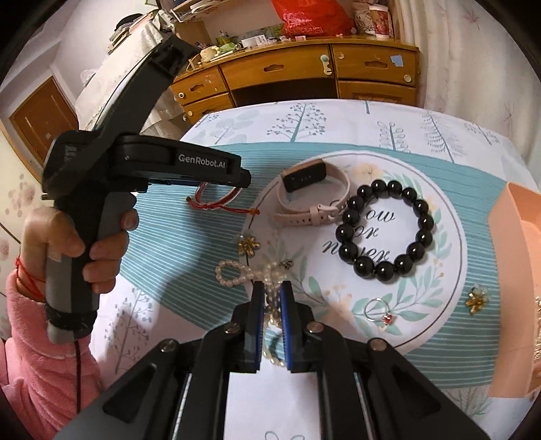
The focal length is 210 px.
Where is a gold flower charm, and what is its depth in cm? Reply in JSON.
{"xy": [247, 245], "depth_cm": 17.5}
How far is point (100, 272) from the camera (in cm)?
9.7
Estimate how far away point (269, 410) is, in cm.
10.0
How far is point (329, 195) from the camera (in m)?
0.18
